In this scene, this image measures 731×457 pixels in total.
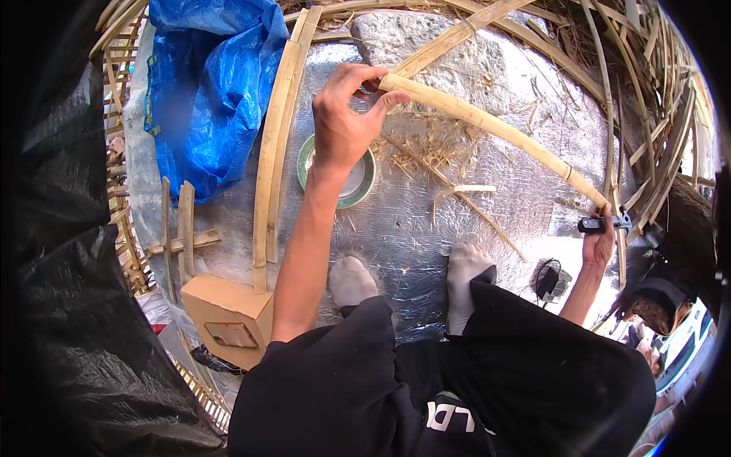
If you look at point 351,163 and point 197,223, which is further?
point 197,223

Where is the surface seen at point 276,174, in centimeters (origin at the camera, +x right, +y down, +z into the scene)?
(-17.7, -9.0, 39.3)

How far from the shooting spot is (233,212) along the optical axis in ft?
1.438

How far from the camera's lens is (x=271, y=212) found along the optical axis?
1.377 ft

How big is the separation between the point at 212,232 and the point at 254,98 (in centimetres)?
31.2

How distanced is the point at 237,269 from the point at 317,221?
1.146ft

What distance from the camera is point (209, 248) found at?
479 millimetres

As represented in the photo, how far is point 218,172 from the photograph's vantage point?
11.22 inches

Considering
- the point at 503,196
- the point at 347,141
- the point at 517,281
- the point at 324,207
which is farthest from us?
the point at 517,281

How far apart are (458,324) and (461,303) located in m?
0.044

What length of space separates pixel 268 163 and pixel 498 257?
46.8 cm

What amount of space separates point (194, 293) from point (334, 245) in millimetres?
374

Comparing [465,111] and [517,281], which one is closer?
[465,111]

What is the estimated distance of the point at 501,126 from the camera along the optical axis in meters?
0.253

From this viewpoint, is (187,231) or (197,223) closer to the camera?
(187,231)

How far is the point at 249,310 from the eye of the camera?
42.3 centimetres

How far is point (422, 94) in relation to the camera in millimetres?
246

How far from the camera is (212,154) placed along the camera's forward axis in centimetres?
28.3

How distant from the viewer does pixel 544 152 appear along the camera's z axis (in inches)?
10.30

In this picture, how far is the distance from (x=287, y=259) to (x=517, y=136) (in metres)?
0.352

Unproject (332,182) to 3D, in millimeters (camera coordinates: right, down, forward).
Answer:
(-49, -50, 270)

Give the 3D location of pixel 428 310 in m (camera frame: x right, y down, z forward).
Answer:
(0.120, 0.189, 0.481)

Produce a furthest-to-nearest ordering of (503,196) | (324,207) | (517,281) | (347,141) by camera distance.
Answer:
1. (517,281)
2. (503,196)
3. (324,207)
4. (347,141)
